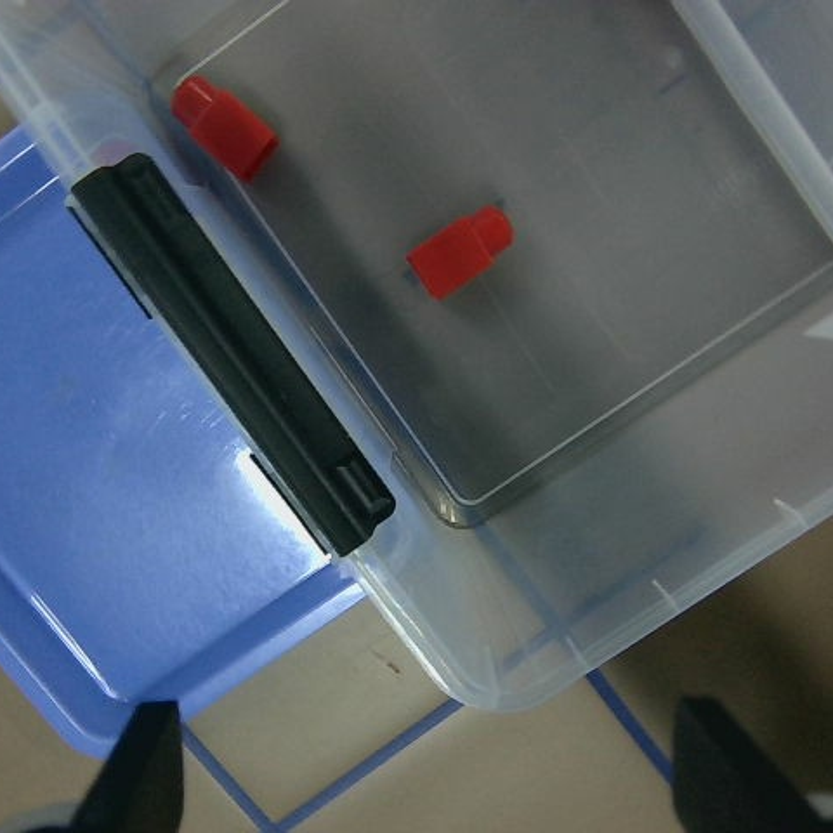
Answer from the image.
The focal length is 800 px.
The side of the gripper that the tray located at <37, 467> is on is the left.
